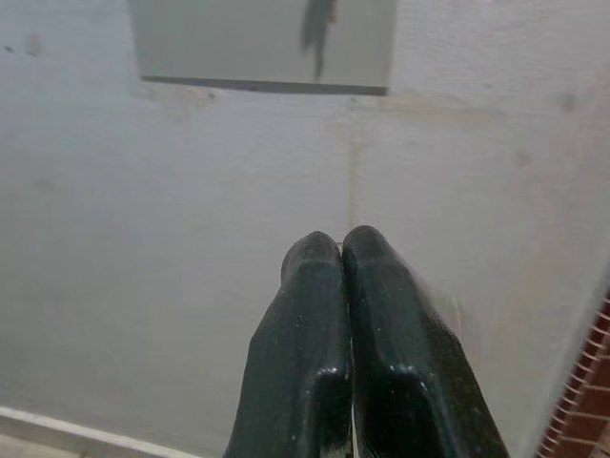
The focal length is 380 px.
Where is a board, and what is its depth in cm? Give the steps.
Location: (263, 43)
Edges: (134, 47), (392, 47)
Apparent span = 392 - 134 = 258 px
Actual span ≈ 29.0 cm
Distance from the camera = focal length * actual span / apparent span = 380 * 29.0 / 258 = 42.7 cm
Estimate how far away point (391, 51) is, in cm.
38.0
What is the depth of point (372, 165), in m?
0.43
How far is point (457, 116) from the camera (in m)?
0.39
